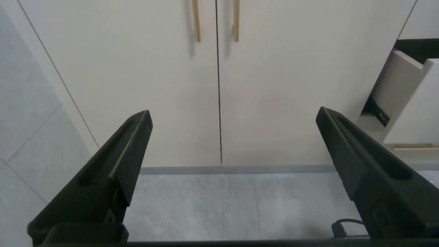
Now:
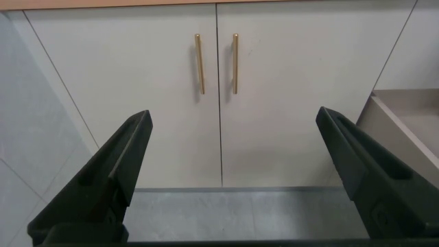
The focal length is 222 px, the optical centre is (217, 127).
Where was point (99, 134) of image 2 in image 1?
[82, 97]
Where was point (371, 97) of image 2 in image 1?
[393, 54]
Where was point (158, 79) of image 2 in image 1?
[146, 25]
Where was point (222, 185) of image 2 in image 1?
[221, 164]
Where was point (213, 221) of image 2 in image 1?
[212, 203]
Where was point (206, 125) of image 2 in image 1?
[202, 86]
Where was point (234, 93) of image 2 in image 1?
[235, 41]
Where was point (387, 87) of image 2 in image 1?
[414, 36]
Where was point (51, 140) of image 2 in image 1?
[21, 97]
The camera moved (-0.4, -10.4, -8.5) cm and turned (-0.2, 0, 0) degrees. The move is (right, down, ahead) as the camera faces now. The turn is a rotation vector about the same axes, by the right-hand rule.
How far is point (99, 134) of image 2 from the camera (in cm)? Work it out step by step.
In image 1: (82, 97)
Lens distortion: small
Without the rotation = (82, 97) rotated by (0.2, 0, 0) degrees = (82, 96)
Disparity in y = 96 - 134 = -38 px
Pixels from centre = 96 - 127 = -31 px
Depth = (focal length * move down - pixels from centre * move ahead) / disparity = (222 * (-10.4) - (-31) * (-8.5)) / (-38) = (-2308.8 - 263.5) / (-38) = -2572.3 / (-38) = 67.7 cm
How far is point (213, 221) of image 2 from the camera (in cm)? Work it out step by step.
In image 1: (212, 203)
Lens distortion: small
Without the rotation = (212, 203) rotated by (0.2, 0, 0) degrees = (212, 202)
Disparity in y = 202 - 221 = -19 px
Pixels from centre = 202 - 127 = 75 px
Depth = (focal length * move down - pixels from centre * move ahead) / disparity = (222 * (-10.4) - 75 * (-8.5)) / (-19) = (-2308.8 - (-637.5)) / (-19) = -1671.3 / (-19) = 88.0 cm
